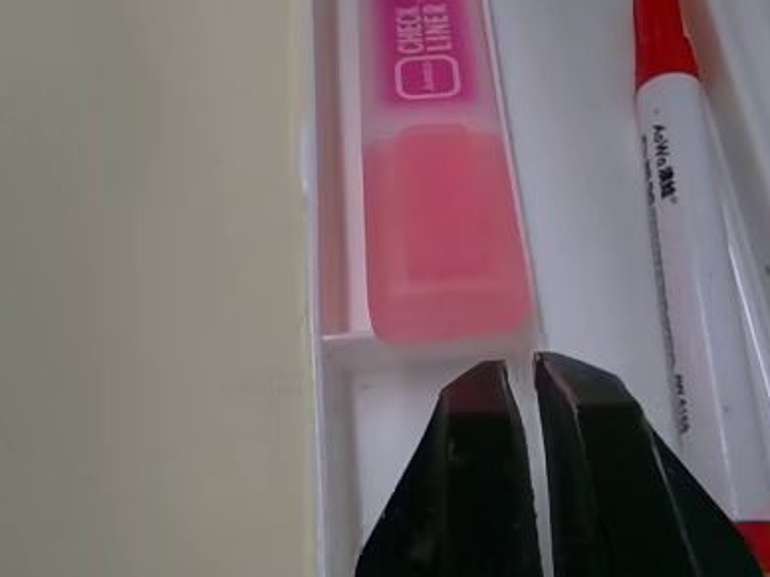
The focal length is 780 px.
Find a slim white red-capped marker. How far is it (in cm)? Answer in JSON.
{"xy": [711, 381], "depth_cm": 13.8}
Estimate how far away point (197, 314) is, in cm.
15.0
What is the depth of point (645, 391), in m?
0.14
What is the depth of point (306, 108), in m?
0.17
